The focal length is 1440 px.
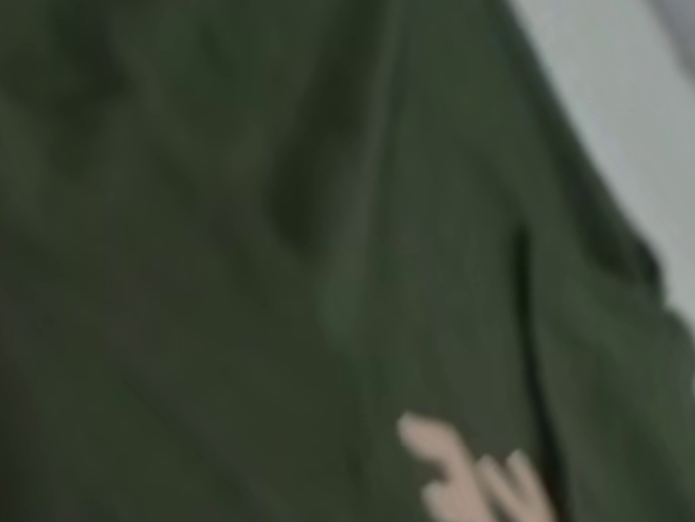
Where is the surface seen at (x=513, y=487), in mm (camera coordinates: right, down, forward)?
(48, 66, 424)

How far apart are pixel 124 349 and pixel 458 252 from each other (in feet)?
0.70

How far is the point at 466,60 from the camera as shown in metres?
0.60

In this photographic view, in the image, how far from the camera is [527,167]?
1.937ft

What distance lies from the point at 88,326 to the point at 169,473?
3.3 centimetres

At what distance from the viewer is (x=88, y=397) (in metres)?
0.27

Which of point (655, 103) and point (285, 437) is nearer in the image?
point (285, 437)

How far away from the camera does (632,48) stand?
35.65 inches

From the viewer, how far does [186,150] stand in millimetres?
369

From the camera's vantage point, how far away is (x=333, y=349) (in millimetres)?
370

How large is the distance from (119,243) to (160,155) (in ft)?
0.16

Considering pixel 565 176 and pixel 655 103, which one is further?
pixel 655 103

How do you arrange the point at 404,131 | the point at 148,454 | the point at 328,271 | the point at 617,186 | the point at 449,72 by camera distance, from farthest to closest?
the point at 617,186 > the point at 449,72 > the point at 404,131 > the point at 328,271 > the point at 148,454

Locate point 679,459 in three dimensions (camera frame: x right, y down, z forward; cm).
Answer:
(11.3, 6.8, 50.4)

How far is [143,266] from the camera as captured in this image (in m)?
0.31

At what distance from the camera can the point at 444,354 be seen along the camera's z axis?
0.43 metres

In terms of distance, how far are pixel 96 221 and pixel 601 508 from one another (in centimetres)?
22.0

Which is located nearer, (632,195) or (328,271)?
(328,271)

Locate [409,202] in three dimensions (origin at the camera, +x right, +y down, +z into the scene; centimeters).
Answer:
(2.0, -1.9, 47.6)

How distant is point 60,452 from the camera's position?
251mm

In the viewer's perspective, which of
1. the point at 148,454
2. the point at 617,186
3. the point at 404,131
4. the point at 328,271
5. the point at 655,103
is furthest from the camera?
the point at 655,103

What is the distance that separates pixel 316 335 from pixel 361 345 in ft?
0.12
